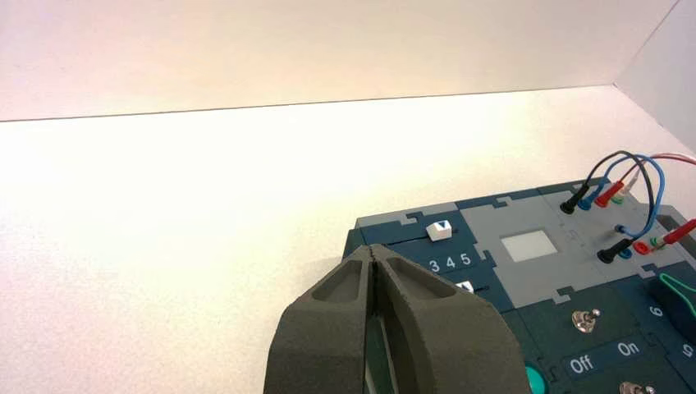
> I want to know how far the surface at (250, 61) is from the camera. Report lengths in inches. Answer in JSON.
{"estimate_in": 18.7}
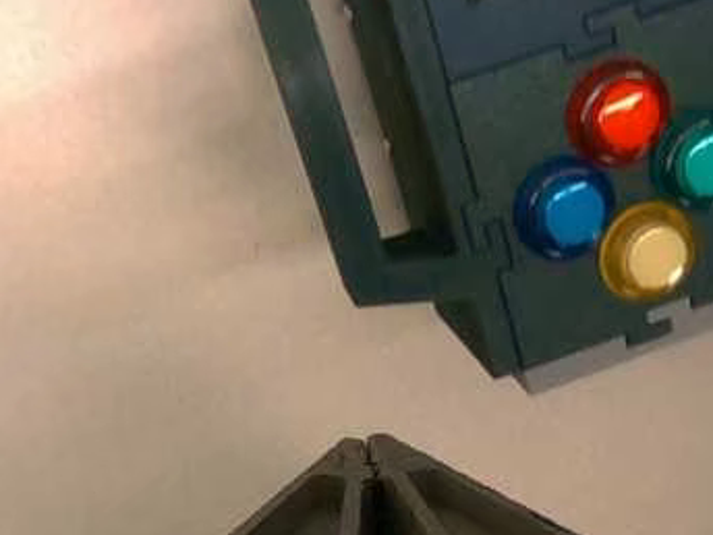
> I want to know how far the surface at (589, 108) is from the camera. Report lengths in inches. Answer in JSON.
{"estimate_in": 11.2}
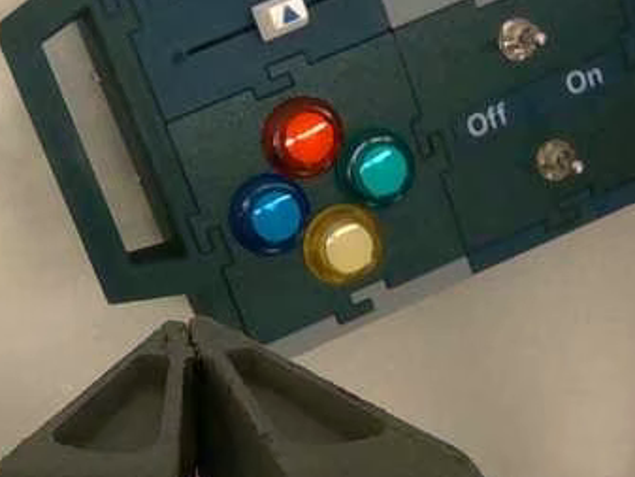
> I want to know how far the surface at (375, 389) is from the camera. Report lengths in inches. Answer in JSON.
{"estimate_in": 18.4}
